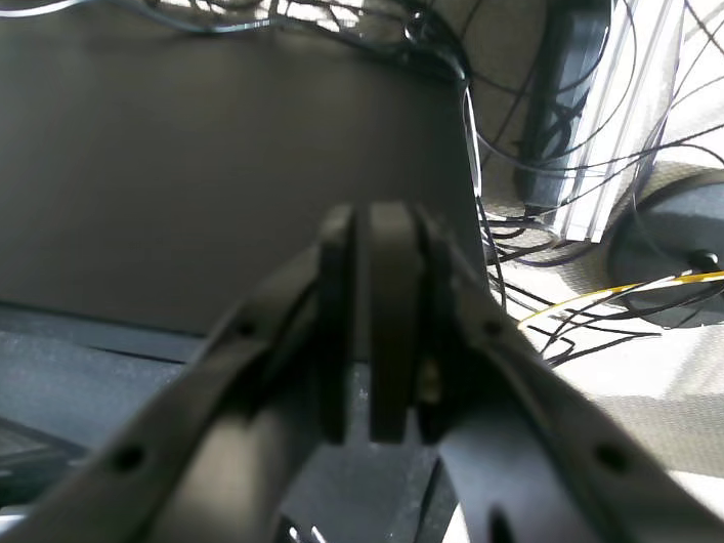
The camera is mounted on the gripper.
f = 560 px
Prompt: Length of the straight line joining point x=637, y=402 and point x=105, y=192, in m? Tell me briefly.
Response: The distance from point x=637, y=402 to point x=105, y=192 is 0.86 metres.

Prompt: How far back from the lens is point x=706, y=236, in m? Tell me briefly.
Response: In this image, the depth of point x=706, y=236 is roughly 0.68 metres.

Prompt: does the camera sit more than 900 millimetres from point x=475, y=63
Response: no

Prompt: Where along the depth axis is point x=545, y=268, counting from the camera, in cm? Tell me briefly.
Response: Looking through the camera, point x=545, y=268 is about 74 centimetres away.

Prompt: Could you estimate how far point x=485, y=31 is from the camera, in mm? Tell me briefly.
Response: Relative to the camera, point x=485, y=31 sits at a depth of 586 millimetres.

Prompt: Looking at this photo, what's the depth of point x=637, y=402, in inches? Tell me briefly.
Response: From where the picture was taken, point x=637, y=402 is about 34 inches away.

